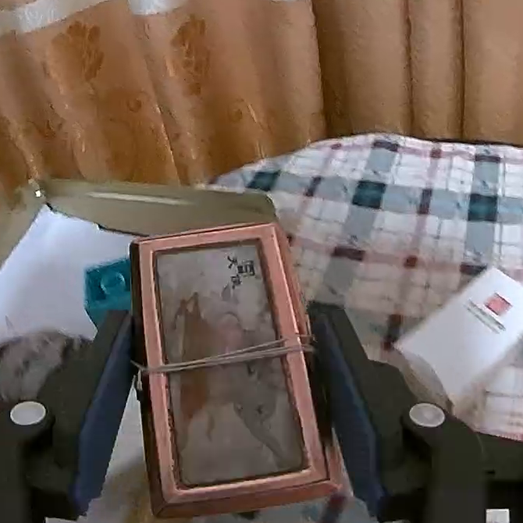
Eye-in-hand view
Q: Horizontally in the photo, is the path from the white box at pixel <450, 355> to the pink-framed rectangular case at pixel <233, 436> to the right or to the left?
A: Left.
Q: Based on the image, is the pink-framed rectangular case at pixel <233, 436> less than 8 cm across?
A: Yes.
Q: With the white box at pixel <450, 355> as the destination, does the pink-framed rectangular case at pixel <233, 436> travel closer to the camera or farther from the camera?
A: Farther.
